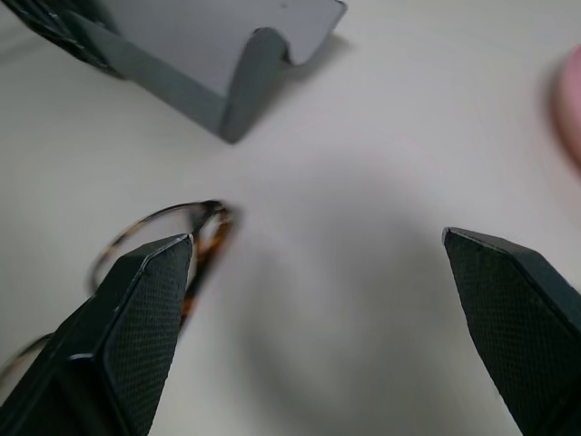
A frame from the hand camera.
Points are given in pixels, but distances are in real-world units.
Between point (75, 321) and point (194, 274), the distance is 3.5 in.
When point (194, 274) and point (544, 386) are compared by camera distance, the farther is point (194, 274).
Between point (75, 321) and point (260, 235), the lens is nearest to point (75, 321).
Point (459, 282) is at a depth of 3.7 in.
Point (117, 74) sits 8.3 in from the camera.
